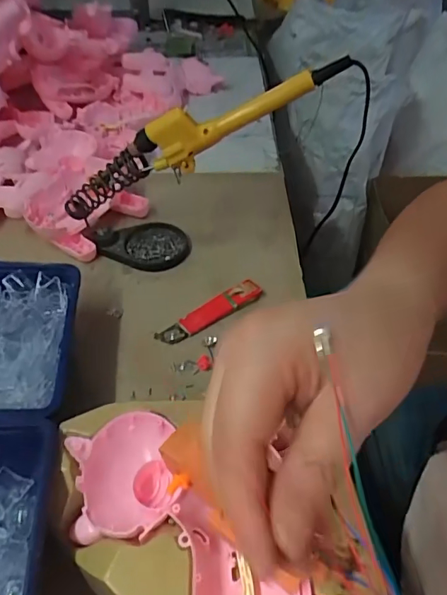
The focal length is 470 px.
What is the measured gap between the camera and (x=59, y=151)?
20.94 inches

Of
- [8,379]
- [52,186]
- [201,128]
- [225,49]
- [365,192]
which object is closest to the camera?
[8,379]

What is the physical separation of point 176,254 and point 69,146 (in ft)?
0.627

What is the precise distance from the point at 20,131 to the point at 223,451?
0.564 meters

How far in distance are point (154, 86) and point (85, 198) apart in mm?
281

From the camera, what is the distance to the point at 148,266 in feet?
1.539

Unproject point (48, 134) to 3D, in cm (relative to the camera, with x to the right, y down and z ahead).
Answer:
(-19.8, -18.5, 53.4)

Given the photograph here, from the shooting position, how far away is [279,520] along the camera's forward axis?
0.452 ft

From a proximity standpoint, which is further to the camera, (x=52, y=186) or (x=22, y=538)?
(x=52, y=186)

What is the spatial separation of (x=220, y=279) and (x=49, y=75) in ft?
1.199

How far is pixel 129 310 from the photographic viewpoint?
0.436 meters

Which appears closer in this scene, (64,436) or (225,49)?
(64,436)

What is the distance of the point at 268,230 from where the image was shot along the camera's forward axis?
1.694ft

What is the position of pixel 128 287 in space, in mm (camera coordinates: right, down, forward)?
(-91, -9, 453)

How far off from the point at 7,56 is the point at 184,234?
300 millimetres

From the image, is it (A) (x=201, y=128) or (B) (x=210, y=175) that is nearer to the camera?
(A) (x=201, y=128)

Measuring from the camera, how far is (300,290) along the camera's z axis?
1.503 ft

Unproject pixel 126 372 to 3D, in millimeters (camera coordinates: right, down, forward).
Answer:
(-79, 61, 381)

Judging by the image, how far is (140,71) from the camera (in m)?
0.649

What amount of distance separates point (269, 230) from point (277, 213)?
0.107ft

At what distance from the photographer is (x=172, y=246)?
19.09 inches

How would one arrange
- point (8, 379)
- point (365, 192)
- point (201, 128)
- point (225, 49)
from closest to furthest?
point (8, 379)
point (201, 128)
point (225, 49)
point (365, 192)

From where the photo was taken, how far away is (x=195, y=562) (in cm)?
24.5
